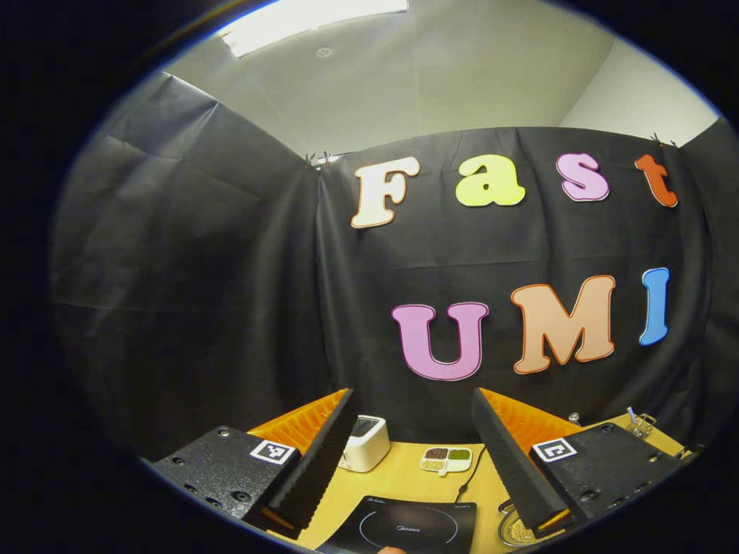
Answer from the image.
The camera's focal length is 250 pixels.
(1) distance camera the point at column 463, row 190
Give it in m.
Solution: approximately 0.750 meters
(2) Which is further off, the point at column 615, row 299 or the point at column 443, row 433?
Solution: the point at column 443, row 433
(3) Checking: how far is the point at column 227, row 175 from my camera right now? Give it in m.
Solution: approximately 0.578 meters
(4) What's the range from the camera to the point at column 463, row 178? Give it in m.
Solution: approximately 0.757 meters
(5) Give the depth of the point at column 466, row 380 relative to the camera. Give it in m.
Solution: approximately 0.637 meters
(6) Let me know the depth of the point at column 371, row 307. Give it in m.
Solution: approximately 0.825 meters
(7) Taking depth into account, what's the distance between the point at column 615, row 299 and the point at column 463, row 178? Give it in m.
Solution: approximately 0.689 meters
